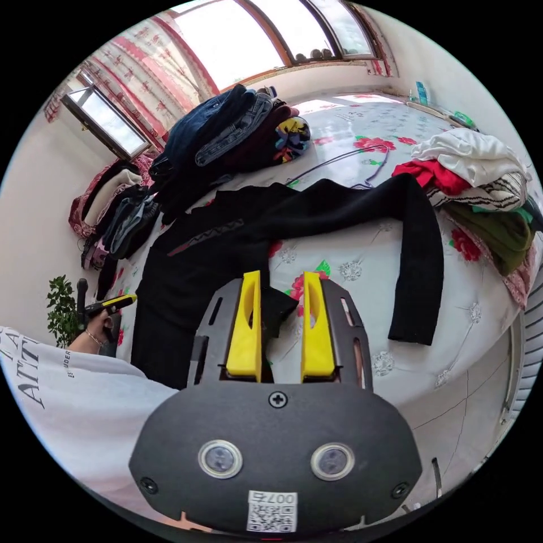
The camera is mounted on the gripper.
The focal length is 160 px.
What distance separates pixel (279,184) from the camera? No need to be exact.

about 38cm

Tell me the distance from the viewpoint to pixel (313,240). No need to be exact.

about 29cm

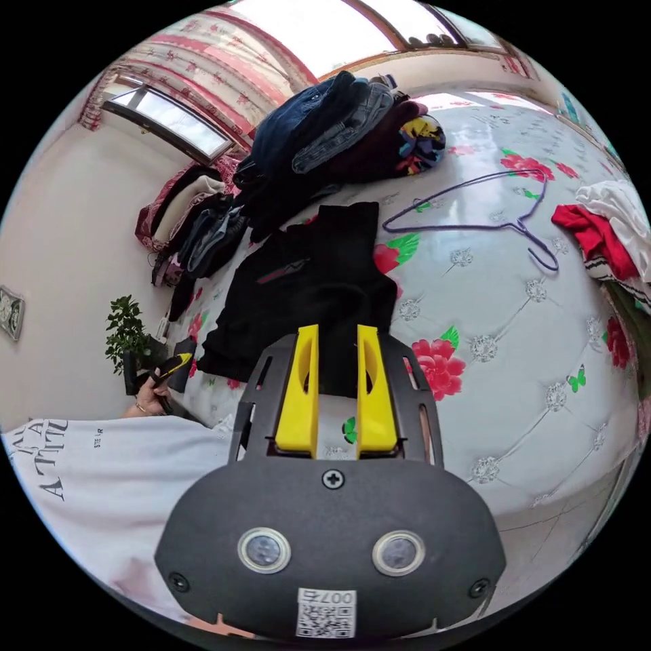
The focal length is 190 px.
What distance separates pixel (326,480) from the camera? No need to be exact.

about 4cm

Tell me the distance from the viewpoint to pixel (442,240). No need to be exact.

about 26cm

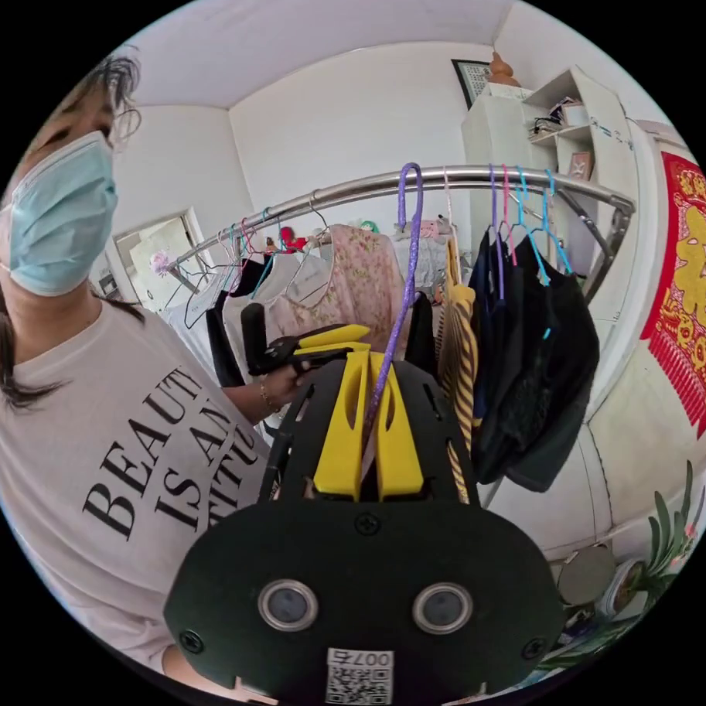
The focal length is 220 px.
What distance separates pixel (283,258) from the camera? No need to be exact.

about 57cm

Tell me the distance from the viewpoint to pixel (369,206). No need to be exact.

about 206cm

